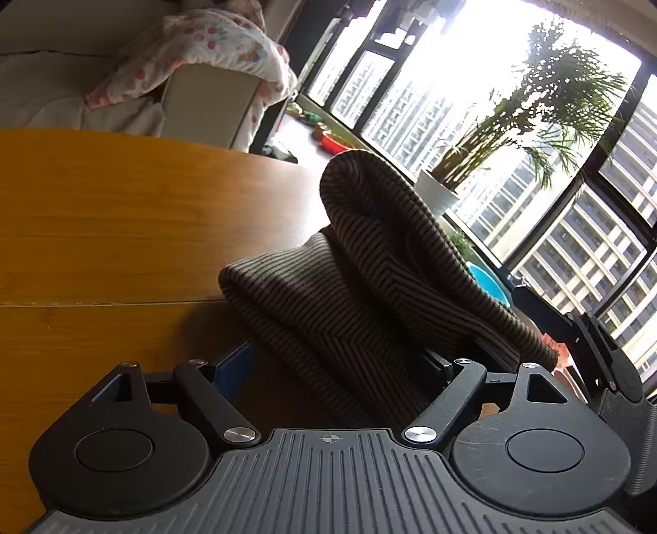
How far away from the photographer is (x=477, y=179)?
194.2cm

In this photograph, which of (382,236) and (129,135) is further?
(129,135)

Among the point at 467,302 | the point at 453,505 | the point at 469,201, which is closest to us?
the point at 453,505

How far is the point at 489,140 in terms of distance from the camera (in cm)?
162.1

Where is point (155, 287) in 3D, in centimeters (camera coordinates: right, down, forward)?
(-11.7, 1.1, 18.5)

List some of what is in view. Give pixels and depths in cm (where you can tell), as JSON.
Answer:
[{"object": "striped garment", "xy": [361, 262], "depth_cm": 17.5}, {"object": "potted palm", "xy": [562, 88]}]

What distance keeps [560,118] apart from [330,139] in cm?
191.6

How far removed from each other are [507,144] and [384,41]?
75.77 inches

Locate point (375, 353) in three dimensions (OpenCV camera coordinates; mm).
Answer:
(26, 46, 169)

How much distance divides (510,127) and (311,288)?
198.5 cm

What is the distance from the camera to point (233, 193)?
319 mm

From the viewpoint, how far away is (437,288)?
15.2 centimetres

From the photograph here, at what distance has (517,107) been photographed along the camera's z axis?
148.1 cm

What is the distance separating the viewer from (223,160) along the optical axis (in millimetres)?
361

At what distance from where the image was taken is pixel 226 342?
0.612ft

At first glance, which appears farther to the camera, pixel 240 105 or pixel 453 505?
pixel 240 105

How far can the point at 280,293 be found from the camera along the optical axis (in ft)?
0.62

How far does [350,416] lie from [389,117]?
2987 millimetres
